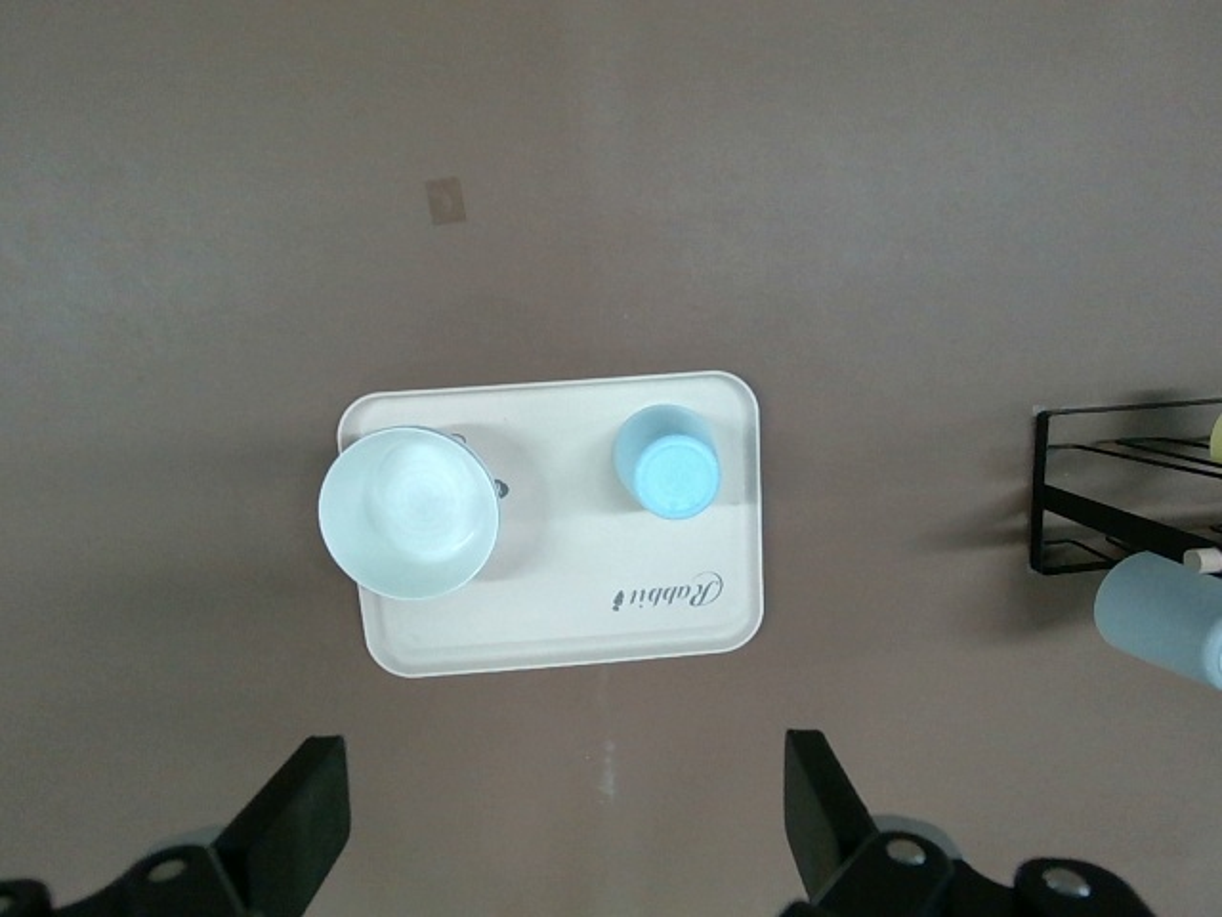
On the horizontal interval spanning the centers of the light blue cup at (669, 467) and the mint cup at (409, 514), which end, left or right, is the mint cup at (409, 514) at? left
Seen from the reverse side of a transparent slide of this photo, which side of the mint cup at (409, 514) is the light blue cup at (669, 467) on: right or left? left
